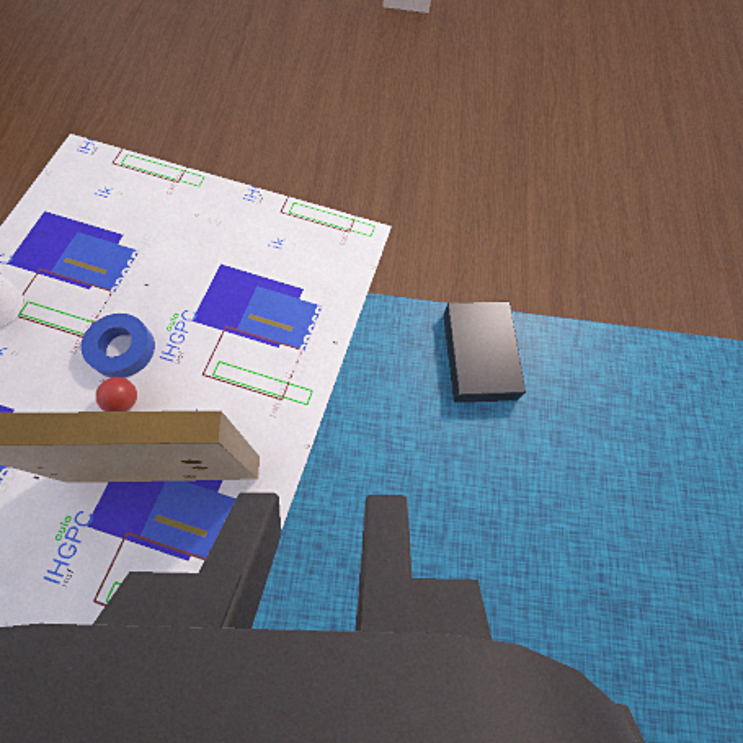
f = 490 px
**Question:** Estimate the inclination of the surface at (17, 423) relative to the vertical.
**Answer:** approx. 90 degrees

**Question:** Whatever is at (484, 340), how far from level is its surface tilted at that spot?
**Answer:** approx. 0 degrees

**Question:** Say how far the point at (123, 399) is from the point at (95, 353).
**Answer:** approx. 2.5 in

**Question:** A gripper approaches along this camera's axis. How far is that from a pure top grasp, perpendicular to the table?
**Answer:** approx. 21 degrees

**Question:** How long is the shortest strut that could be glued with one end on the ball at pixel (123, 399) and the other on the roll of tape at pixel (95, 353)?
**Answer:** approx. 0.3 in

